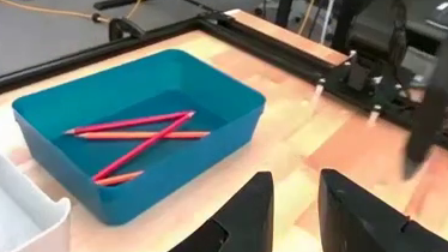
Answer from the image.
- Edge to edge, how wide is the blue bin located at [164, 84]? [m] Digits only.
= 0.276
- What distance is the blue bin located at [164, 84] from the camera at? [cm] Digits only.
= 60.4
